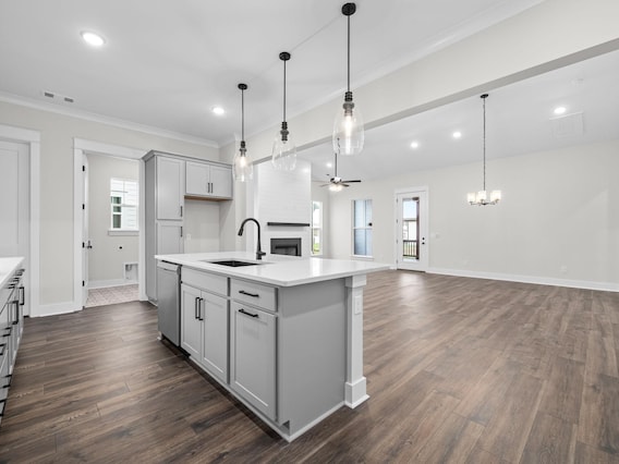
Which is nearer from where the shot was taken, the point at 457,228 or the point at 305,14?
the point at 305,14

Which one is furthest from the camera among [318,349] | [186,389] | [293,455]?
[186,389]

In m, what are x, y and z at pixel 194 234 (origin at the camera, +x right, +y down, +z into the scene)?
(-2.15, 0.05, 5.40)

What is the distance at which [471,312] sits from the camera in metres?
4.31

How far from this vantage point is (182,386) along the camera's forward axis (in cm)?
221

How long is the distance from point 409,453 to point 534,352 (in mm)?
2116

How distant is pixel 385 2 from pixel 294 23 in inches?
28.9

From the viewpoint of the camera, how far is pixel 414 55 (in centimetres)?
282

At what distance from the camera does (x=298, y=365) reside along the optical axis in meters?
1.71

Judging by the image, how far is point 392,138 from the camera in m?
6.68

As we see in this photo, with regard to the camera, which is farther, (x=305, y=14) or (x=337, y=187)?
(x=337, y=187)

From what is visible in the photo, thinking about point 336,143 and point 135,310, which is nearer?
point 336,143

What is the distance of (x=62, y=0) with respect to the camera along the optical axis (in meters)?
2.17

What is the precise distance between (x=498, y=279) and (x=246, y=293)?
711 centimetres

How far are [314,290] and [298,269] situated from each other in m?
0.25

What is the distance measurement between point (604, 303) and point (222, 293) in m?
6.02

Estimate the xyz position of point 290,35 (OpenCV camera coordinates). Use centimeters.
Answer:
(-18, -177, 265)

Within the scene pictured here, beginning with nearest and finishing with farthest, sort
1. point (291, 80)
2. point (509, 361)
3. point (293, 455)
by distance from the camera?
point (293, 455) → point (509, 361) → point (291, 80)

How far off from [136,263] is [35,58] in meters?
4.29

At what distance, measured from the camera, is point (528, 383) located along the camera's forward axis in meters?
2.34

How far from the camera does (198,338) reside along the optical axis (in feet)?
7.78

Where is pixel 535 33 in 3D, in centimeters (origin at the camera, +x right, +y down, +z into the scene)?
(160, -142, 218)

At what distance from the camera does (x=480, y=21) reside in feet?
7.88
